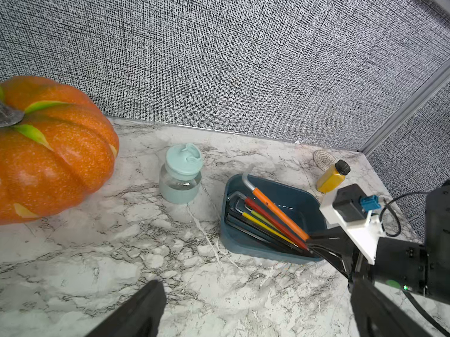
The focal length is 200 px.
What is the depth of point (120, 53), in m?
0.416
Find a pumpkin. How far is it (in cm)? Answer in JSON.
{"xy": [34, 149], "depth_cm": 24.7}
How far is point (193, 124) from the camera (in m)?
0.580
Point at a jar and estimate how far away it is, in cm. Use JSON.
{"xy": [181, 178], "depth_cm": 35.4}
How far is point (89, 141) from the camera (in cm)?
29.0
